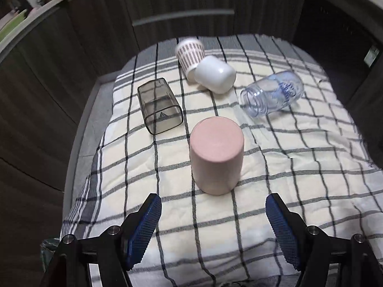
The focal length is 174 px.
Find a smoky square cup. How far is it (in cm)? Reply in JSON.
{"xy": [159, 106], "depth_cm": 26.7}
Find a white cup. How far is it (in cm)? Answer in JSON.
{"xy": [215, 77], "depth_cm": 30.7}
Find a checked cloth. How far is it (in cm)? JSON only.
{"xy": [300, 162], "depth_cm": 28.1}
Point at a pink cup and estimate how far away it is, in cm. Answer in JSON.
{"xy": [216, 155], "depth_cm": 17.4}
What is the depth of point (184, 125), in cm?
31.9
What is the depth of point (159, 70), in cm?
39.4
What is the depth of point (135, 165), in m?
0.281
